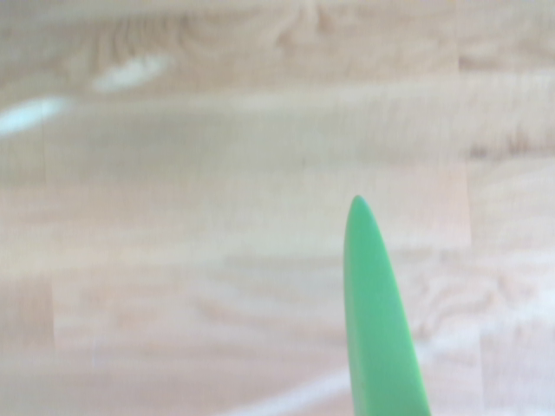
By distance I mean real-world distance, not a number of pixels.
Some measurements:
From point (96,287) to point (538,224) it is 260mm.
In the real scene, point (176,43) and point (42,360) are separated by 204mm, point to point.
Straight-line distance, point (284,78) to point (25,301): 202mm.
